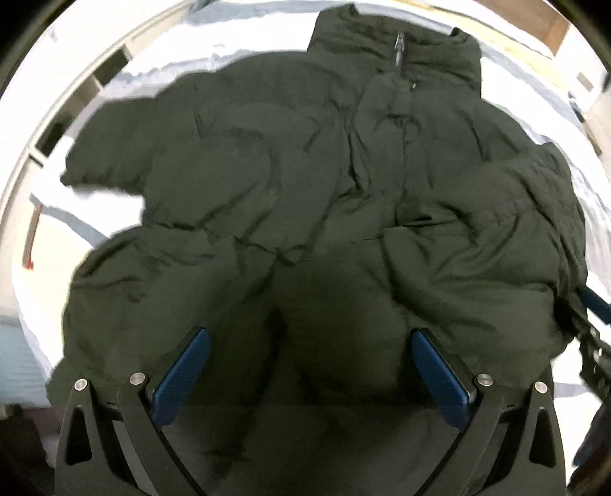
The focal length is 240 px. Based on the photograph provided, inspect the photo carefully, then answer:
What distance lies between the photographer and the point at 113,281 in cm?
13.3

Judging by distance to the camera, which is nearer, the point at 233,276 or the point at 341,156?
the point at 233,276

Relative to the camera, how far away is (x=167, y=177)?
16.2cm

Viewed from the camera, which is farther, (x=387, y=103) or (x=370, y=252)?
(x=387, y=103)

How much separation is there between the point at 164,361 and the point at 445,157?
0.249m

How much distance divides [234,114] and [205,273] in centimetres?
16.1

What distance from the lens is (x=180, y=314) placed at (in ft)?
0.395

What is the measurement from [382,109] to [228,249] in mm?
196

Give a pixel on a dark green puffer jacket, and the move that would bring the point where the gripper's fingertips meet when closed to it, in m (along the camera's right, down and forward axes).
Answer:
(305, 183), offset (-0.003, -0.090, 0.032)

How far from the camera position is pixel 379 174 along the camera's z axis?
0.571ft

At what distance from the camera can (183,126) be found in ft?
0.617

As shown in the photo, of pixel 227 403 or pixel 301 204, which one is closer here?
pixel 227 403

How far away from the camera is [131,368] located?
0.103m

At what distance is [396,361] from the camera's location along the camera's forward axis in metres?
0.102

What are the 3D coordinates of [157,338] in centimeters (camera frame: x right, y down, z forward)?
(-9.0, 4.7, 11.2)

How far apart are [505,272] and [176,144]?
0.291m

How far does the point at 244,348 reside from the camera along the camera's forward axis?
11.7 cm

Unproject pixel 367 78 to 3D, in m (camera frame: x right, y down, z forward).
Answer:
(0.064, -0.204, 0.201)
